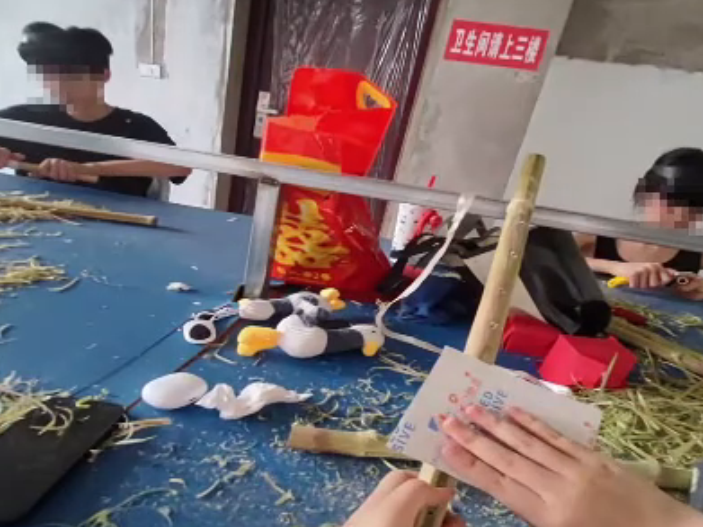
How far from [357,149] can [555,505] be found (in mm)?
621

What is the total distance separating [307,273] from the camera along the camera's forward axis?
35.30 inches

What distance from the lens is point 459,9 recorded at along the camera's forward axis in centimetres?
238.1

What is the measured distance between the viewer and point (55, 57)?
4.893ft

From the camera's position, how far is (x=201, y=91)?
3005 mm

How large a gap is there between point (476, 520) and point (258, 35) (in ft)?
10.17

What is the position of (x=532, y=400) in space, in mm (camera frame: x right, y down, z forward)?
(142, 141, 431)

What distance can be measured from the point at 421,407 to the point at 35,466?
0.997 feet

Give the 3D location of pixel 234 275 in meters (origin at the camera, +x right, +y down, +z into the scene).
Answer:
(-0.192, 0.028, 0.943)

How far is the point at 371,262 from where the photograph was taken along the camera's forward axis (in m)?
0.88

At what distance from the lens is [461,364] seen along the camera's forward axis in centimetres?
44.1

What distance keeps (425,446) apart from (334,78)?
0.67 meters

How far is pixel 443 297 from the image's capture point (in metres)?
0.87

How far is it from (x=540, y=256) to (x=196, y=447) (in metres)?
0.53

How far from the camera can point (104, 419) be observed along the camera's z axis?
0.50m

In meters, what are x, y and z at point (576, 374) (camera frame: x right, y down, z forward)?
(0.267, 0.175, 0.653)

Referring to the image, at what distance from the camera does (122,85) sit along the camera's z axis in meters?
3.13
